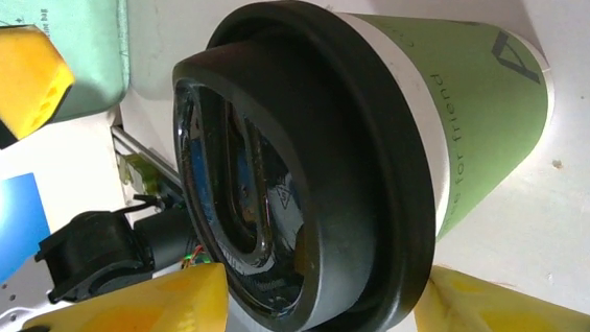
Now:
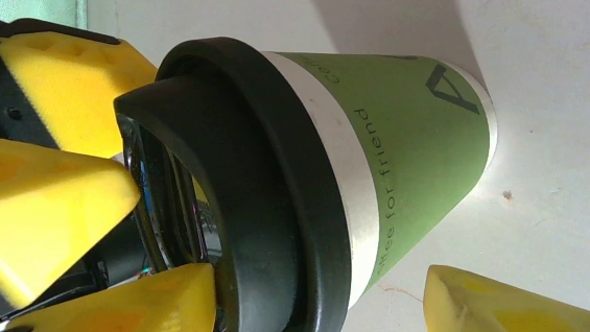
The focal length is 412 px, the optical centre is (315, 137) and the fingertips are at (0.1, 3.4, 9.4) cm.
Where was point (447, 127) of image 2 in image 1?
[511, 95]
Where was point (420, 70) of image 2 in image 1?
[485, 36]
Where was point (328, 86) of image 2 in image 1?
[405, 49]
